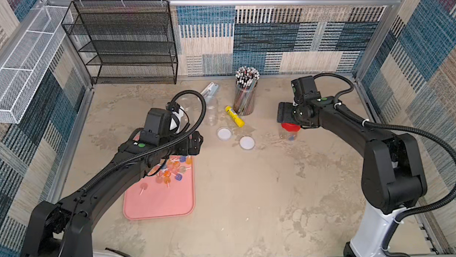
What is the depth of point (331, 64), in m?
1.234
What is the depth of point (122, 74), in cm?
124.2
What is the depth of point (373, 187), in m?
0.527
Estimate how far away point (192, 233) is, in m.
0.838
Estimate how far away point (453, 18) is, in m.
0.769
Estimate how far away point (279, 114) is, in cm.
91.1
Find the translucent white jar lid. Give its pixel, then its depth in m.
(224, 134), 1.046 m
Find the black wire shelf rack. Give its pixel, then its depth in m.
(119, 41), 1.126 m
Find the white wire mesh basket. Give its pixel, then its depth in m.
(4, 101), 0.712 m
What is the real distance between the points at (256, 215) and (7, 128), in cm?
76.1
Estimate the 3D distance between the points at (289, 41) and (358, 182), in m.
0.583
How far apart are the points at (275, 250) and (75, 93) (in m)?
0.961
